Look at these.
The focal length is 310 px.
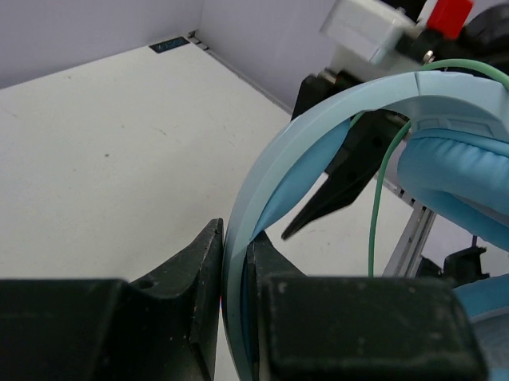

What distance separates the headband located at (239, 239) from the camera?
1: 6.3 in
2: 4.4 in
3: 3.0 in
2
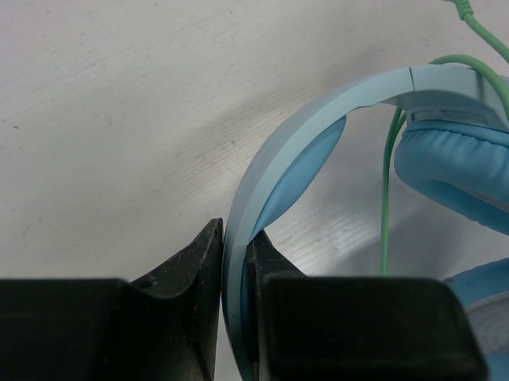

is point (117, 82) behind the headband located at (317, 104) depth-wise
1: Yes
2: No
1
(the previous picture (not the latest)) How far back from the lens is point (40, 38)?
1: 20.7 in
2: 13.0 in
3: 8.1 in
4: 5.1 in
1
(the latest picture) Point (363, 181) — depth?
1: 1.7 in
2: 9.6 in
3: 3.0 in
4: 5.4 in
2
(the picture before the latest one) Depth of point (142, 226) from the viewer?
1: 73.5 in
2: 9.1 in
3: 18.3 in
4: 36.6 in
3
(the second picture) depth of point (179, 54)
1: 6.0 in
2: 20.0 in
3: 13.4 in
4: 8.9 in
4
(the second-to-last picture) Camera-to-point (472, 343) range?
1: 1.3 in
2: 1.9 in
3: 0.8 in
1
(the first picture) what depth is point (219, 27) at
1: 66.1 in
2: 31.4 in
2
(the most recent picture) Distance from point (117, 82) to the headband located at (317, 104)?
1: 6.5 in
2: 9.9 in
1
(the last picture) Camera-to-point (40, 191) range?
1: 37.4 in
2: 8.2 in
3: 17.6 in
2
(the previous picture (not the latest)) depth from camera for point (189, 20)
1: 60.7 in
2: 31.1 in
2
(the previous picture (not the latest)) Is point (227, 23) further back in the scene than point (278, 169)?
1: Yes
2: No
1
